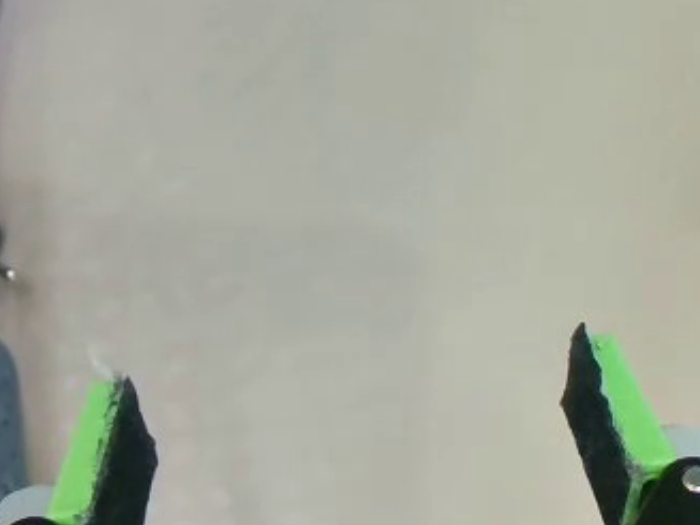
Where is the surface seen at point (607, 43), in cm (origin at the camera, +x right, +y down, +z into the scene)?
(10.2, -8.5, 28.7)

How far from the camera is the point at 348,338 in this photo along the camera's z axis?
0.300 m

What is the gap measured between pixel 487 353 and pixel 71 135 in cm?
18.4

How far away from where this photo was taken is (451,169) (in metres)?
0.292

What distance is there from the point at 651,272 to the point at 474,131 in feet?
0.305

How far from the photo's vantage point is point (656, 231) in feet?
0.973

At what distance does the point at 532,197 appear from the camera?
0.965 ft

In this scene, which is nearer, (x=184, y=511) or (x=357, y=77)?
(x=357, y=77)

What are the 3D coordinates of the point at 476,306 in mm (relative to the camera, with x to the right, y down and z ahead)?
(49, 17, 299)

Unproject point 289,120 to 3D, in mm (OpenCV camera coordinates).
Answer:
(-23, -53, 289)

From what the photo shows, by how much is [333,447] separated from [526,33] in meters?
0.180

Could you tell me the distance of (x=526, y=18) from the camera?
0.286 meters

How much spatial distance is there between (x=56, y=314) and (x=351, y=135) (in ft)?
0.451

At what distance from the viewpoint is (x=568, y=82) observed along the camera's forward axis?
0.289 meters

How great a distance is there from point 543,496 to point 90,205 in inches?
8.58

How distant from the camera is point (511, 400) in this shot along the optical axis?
0.996 feet

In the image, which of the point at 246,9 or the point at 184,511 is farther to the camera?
the point at 184,511

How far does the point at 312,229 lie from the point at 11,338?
13.3cm

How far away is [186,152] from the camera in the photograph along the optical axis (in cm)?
29.0

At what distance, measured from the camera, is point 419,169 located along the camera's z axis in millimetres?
292

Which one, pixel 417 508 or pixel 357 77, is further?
pixel 417 508
